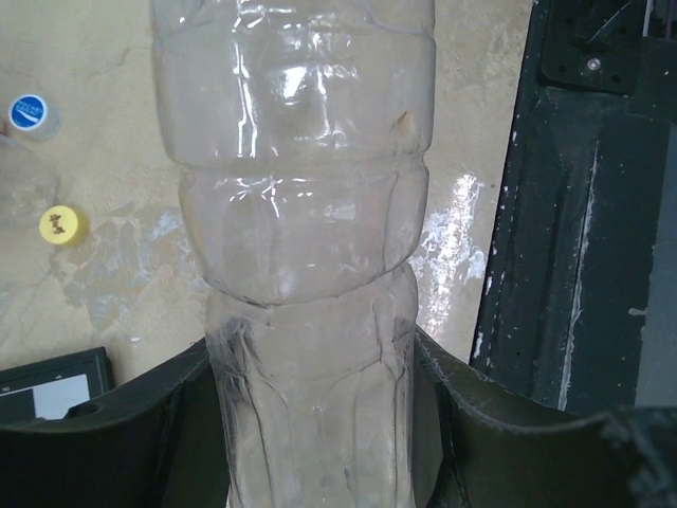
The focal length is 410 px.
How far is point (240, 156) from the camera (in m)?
0.07
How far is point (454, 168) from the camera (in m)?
0.31
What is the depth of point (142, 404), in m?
0.07
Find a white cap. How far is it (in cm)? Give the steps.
Pixel: (34, 115)
Edge pixels: (24, 132), (45, 99)
Apparent span = √((45 - 24)² + (132 - 99)²) = 39 px
Real span ≈ 2.9 cm
Depth = focal length × real span / apparent span = 410 × 2.9 / 39 = 30.5 cm
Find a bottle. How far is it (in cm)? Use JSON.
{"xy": [294, 103], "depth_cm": 6.9}
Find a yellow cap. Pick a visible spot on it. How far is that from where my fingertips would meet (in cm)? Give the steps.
Where the fingertips would meet: at (322, 325), depth ≈ 14.8 cm
Yellow cap: at (65, 224), depth ≈ 29.7 cm
Forward = object depth - fingertip depth = 29.7 - 14.8 = 14.9 cm
Right of the fingertips ≈ -19.6 cm
Down from the fingertips ≈ -4.8 cm
Distance = √(forward² + right² + down²) = √(14.9² + (-19.6)² + (-4.8)²) = 25.1 cm
